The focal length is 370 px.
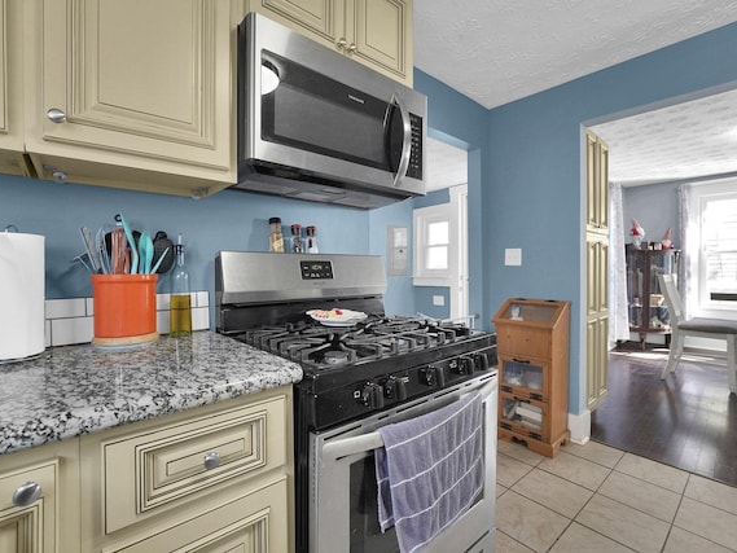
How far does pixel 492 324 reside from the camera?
2.78 meters

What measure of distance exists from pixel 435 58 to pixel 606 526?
2.53 metres

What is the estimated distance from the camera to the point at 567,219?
2.50 m

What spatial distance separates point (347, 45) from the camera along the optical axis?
53.5 inches

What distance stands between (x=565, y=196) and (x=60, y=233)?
2691 millimetres

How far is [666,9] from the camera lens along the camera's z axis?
181 centimetres

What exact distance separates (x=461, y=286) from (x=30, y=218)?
433cm

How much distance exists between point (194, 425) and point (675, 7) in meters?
2.63

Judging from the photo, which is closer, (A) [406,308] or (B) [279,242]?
(B) [279,242]

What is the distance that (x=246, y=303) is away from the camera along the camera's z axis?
4.51ft

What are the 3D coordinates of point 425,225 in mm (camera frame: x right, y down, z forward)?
(802, -715, 5249)

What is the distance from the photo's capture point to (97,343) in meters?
1.01

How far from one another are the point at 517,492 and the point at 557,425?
0.62 metres

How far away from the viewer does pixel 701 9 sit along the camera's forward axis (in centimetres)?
181

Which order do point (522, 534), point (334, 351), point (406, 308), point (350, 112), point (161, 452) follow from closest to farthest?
point (161, 452) < point (334, 351) < point (350, 112) < point (522, 534) < point (406, 308)

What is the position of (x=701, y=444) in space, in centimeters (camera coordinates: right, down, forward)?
(211, 107, 238)

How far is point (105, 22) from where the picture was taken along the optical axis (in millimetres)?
900

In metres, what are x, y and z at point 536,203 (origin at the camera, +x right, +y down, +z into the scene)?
(1.19, -0.52, 2.65)

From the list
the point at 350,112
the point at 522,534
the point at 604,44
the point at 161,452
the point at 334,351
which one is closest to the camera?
the point at 161,452

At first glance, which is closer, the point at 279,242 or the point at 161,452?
the point at 161,452

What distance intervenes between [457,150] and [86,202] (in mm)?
3172

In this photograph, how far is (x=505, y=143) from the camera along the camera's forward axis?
283 cm

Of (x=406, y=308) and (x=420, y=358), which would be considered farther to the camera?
(x=406, y=308)
